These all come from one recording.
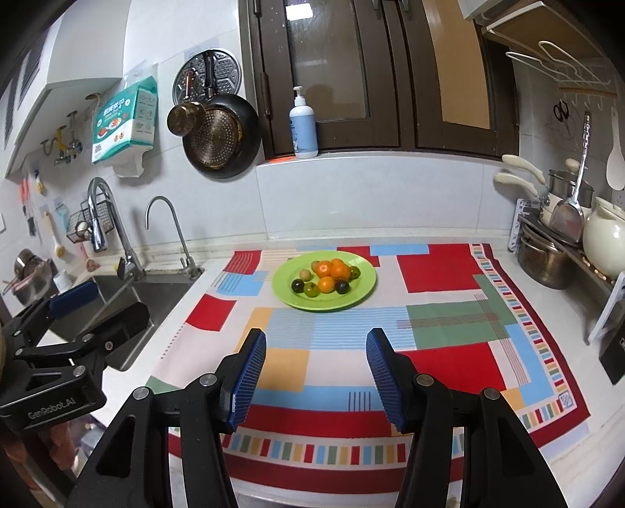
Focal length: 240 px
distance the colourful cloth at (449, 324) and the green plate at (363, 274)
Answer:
21.0 centimetres.
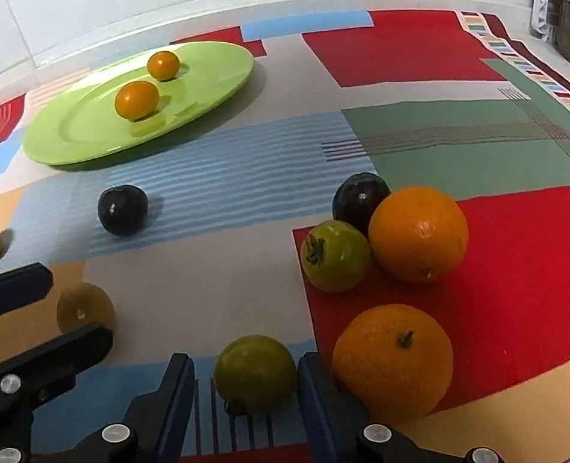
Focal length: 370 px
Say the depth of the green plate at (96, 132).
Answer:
27.3 centimetres.
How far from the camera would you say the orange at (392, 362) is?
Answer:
9.8 centimetres.
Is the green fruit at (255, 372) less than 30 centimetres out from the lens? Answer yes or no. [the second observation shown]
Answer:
Yes.
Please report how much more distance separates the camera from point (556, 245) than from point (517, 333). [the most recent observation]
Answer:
2.8 centimetres.
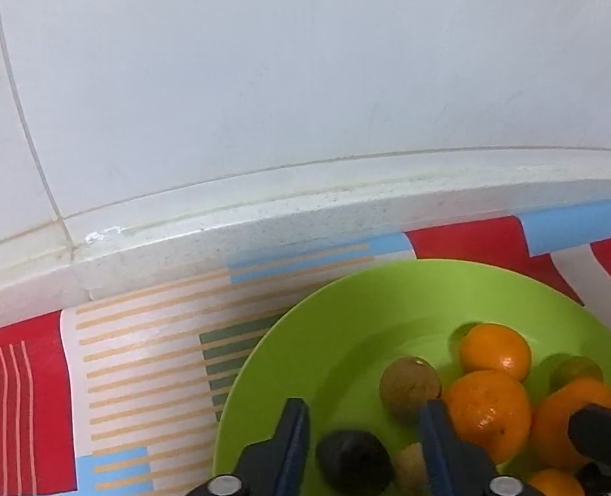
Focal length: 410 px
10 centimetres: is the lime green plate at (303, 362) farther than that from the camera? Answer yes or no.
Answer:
Yes.
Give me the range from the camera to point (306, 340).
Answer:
18.0 centimetres.
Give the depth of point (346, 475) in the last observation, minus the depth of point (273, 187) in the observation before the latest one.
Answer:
-7.2 centimetres.
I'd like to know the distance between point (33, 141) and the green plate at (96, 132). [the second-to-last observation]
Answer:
6.1 centimetres.
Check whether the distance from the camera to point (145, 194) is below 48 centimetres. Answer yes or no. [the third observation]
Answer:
Yes.
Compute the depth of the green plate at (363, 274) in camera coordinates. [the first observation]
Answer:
50.5 centimetres.
